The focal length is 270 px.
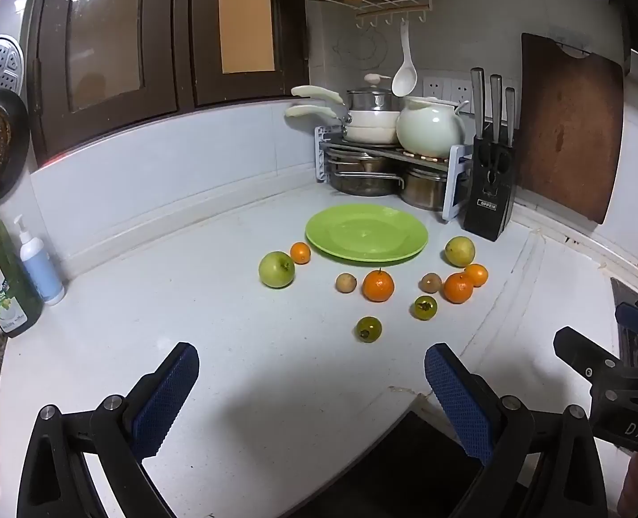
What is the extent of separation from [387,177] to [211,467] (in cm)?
63.4

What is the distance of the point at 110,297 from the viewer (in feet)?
1.201

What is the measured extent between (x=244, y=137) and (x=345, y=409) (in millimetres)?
610

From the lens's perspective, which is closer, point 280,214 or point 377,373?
point 377,373

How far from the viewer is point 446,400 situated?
80 mm

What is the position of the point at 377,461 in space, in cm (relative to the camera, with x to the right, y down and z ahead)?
(5.3, 17.7, 18.9)

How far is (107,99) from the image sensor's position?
0.386 metres

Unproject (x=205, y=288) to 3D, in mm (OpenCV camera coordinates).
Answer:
(-170, 43, 386)

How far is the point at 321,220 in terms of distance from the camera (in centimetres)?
53.0

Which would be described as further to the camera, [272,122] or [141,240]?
[272,122]

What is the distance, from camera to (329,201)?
2.165 ft

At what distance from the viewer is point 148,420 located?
58 millimetres

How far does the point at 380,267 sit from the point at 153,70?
649mm

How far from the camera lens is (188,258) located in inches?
17.98

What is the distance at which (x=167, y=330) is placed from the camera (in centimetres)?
31.0

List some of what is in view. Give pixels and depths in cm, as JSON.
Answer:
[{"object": "bare green plate", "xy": [338, 242], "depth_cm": 47.5}]

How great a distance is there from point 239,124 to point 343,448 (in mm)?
651

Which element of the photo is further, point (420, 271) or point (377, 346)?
point (420, 271)
